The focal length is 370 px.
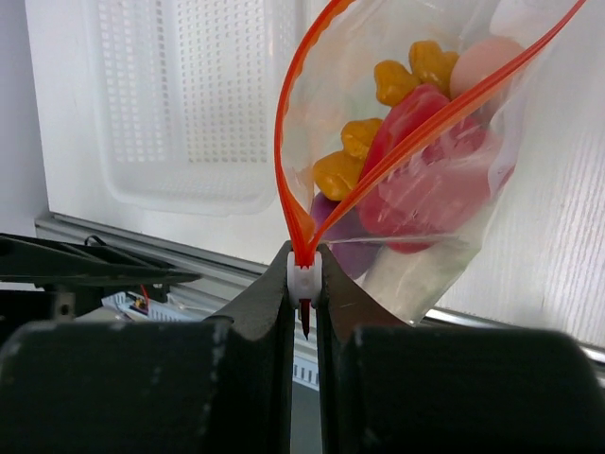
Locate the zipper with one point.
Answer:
(280, 142)

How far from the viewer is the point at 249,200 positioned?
14.30 inches

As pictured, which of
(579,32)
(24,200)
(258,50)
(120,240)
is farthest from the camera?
(24,200)

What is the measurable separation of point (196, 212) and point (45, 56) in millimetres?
522

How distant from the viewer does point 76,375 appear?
0.040 m

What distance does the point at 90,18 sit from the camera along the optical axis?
0.473 metres

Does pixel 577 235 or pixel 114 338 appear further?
pixel 577 235

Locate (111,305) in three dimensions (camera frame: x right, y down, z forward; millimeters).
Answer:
(-372, 201, 687)

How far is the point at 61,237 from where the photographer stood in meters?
0.738

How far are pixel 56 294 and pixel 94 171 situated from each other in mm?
534

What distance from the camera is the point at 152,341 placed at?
43 millimetres

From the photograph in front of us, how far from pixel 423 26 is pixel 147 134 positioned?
0.367 metres

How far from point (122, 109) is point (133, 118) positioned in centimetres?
1.7

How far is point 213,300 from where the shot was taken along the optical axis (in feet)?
1.826

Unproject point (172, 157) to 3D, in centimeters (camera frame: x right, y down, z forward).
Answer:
(-19.3, -6.2, 53.1)

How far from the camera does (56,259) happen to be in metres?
0.172

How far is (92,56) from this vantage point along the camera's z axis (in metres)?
0.464

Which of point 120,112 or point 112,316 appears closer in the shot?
point 120,112
